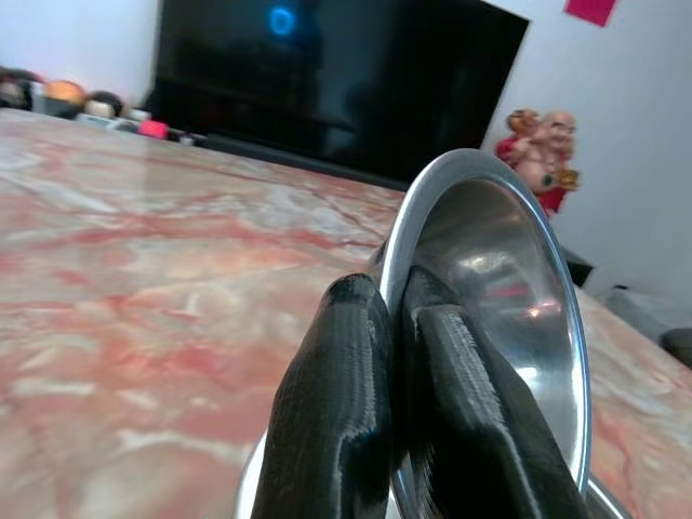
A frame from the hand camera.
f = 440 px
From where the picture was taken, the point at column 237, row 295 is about 14.3 inches away.
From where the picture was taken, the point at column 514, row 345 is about 6.8 inches away.
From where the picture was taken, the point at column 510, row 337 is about 6.8 inches away.
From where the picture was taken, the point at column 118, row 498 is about 7.4 inches away.
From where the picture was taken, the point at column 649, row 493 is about 11.3 inches away.
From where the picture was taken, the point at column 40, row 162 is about 20.4 inches away.
